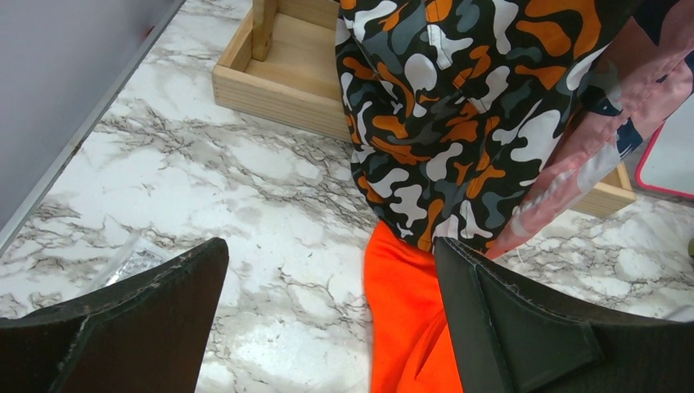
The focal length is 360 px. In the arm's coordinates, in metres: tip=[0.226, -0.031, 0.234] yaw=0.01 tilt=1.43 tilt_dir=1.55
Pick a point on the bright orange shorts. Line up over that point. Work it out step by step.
Bright orange shorts: at (412, 348)
Spot straight below the gripper: (291, 343)
Offset right in the image ≈ 0.115 m
Offset up in the image ≈ -0.005 m
Image right, in the arm's axes = (cos(yaw), sin(yaw)) = (cos(0.01), sin(0.01)) = (1.000, 0.010)
Image up, in the arm's axes = (-sin(yaw), cos(yaw)) = (-0.010, 1.000)
Move = offset right × image right + offset up × image up = 0.115 × (1.000, 0.010) + (-0.005) × (-0.010, 1.000) = (0.115, -0.004) m
Goal = tip + move = (0.226, -0.031) + (0.115, -0.004) = (0.341, -0.035) m
Length of the move = √(0.115² + (-0.004)²) = 0.115 m
Already lined up (within 0.02 m)? 0.115 ≥ 0.02, so no
